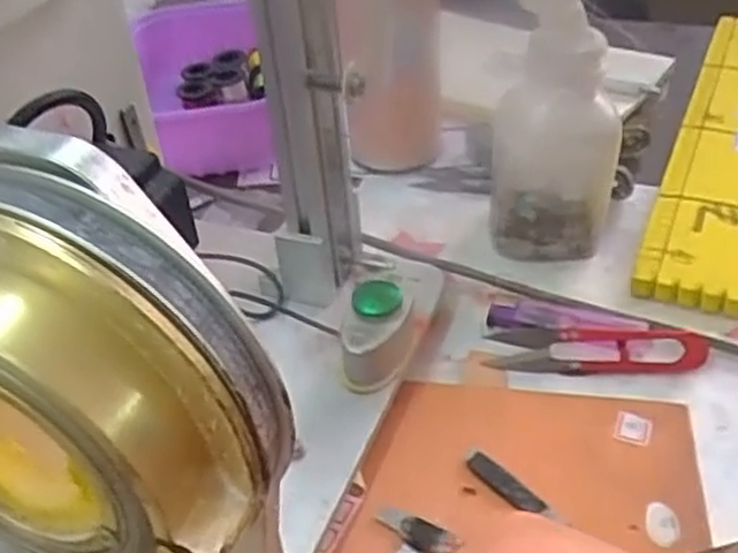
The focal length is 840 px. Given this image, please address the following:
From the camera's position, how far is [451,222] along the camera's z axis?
20.17 inches

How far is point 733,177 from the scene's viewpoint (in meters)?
0.51

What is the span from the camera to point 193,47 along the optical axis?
2.162 feet

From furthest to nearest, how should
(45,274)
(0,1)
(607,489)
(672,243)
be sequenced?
1. (672,243)
2. (607,489)
3. (0,1)
4. (45,274)

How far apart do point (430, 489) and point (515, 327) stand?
0.338 ft

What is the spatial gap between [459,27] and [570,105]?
0.17 metres

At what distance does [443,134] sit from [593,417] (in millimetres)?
260

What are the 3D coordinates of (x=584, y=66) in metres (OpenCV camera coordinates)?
(0.106, -0.103, 0.414)

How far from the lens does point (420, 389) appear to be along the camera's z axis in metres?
0.41

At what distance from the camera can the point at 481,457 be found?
37.5 centimetres

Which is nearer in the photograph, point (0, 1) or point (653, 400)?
point (0, 1)

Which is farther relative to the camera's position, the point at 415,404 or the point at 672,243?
the point at 672,243

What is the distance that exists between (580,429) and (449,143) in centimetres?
25.6

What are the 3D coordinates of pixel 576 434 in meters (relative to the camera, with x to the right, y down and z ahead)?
(0.092, 0.070, 0.384)

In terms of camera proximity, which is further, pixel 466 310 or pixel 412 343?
pixel 466 310

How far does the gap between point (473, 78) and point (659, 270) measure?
232mm

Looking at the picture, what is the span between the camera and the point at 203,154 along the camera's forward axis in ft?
1.80

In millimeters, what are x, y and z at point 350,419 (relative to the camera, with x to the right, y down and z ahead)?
(-8, 64, 379)

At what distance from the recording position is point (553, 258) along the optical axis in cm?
47.8

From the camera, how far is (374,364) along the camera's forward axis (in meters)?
0.39

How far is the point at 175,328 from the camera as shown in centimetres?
18.6

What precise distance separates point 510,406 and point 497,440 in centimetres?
2.3

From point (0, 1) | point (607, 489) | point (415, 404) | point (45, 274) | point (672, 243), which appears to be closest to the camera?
point (45, 274)
